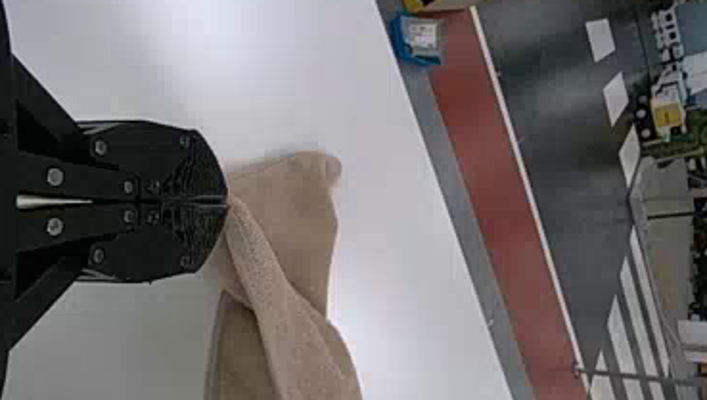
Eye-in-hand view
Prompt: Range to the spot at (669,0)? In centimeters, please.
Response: about 1138.0 cm

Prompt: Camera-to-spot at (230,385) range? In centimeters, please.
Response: about 32.1 cm

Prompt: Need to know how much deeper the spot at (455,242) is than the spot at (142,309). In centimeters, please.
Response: about 29.9 cm

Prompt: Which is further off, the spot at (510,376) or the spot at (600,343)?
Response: the spot at (600,343)

